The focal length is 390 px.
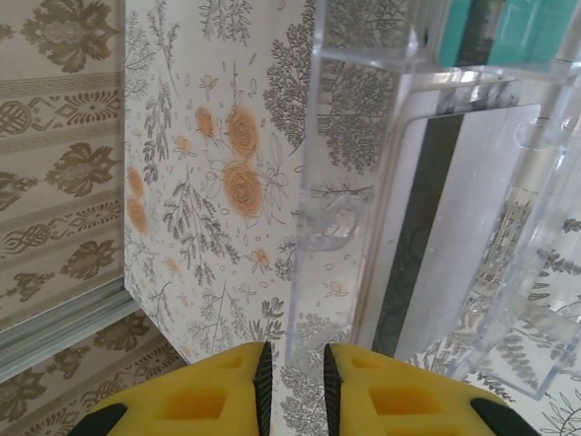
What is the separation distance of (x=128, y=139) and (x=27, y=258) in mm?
191

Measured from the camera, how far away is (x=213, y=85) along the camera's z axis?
255 mm

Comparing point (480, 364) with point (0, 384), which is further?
point (0, 384)

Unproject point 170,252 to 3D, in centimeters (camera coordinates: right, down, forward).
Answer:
(-12.0, 3.4, 38.1)

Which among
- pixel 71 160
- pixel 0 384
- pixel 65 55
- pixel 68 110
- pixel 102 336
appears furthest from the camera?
pixel 102 336

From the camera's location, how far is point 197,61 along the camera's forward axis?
0.26 meters

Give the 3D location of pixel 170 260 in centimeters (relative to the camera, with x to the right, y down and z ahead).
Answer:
(-12.1, 4.3, 38.7)

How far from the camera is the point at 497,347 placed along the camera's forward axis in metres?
0.19

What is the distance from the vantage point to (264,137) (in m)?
0.24

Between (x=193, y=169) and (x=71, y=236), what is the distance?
23.6cm

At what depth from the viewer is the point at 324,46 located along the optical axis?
7.57 inches

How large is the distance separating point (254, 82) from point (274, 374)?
0.24 m

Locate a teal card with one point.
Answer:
(524, 22)

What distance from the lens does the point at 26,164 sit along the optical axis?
0.35 m

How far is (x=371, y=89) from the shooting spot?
0.18 m

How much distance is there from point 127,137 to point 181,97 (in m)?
0.10

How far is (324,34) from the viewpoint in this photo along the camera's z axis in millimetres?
190

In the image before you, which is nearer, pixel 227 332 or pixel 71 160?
pixel 227 332
